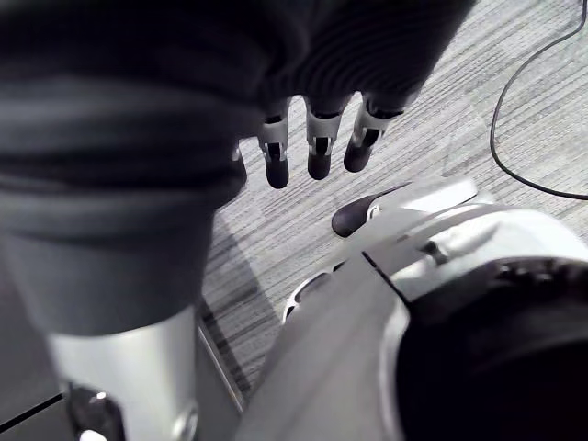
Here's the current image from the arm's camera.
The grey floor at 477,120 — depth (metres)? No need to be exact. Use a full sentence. In camera coordinates, the grey floor at 477,120 has a depth of 0.54 m.
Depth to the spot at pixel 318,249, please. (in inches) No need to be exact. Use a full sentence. Relative to the camera, the spot at pixel 318,249 sits at a depth of 25 in.
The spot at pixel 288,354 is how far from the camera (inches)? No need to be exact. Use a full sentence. The estimated depth of the spot at pixel 288,354 from the camera is 4 in.
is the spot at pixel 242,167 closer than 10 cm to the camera yes
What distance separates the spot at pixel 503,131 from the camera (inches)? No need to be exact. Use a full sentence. From the viewpoint of this photo, the spot at pixel 503,131 is 21 in away.
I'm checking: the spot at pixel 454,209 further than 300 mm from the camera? no
